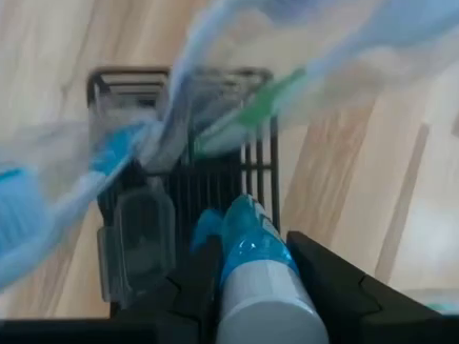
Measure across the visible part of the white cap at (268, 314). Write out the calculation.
Real size ≈ 1.8 cm
Edge pixels: (221, 314), (317, 314)
Size in pixels = 317 - 221 = 96 px
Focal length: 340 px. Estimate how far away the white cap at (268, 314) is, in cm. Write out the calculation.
Distance from the camera = focal length * real size / size in pixels = 340 * 1.8 / 96 = 6.4 cm
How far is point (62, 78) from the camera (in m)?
0.216
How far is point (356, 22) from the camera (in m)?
0.252
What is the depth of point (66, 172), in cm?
22.1
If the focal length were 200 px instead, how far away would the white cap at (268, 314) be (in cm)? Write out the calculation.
Distance from the camera = focal length * real size / size in pixels = 200 * 1.8 / 96 = 3.8 cm
